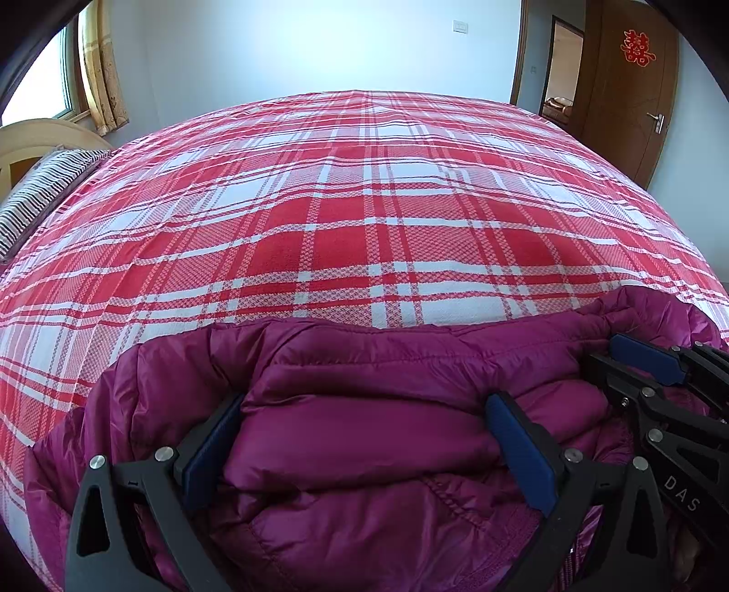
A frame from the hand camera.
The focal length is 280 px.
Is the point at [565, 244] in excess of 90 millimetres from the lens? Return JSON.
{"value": true}
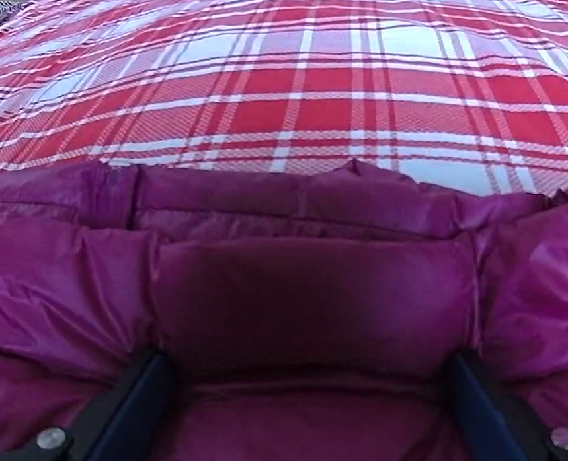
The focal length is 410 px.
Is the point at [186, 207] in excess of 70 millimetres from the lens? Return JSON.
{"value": true}
